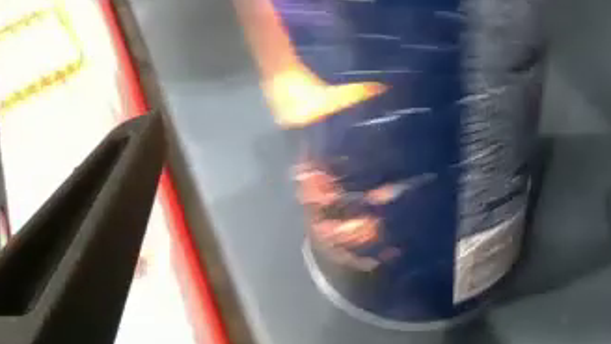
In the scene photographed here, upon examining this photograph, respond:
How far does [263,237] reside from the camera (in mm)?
207

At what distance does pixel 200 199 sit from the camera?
0.728ft

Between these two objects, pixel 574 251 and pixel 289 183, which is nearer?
pixel 574 251

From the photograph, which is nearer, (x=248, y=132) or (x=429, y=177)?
(x=429, y=177)

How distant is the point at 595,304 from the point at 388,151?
0.320 feet

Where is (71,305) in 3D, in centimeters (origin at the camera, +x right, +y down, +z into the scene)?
(-3.1, 1.8, 8.6)

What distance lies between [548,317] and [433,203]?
0.07 meters

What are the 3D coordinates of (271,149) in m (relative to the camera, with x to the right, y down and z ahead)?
(-0.012, -0.008, 0.227)

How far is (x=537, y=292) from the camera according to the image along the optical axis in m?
0.17

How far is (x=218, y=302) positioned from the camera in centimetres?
19.8

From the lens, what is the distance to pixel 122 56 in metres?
0.28

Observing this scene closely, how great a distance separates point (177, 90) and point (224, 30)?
0.120 ft

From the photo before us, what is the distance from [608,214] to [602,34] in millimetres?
81

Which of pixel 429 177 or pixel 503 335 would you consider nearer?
pixel 429 177

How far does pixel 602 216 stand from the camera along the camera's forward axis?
184mm

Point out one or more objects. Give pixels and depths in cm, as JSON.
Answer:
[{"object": "upright chip can", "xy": [418, 97], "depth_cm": 10.4}]

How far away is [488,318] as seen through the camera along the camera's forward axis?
17.5 cm

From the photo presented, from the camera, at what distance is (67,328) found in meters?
0.09
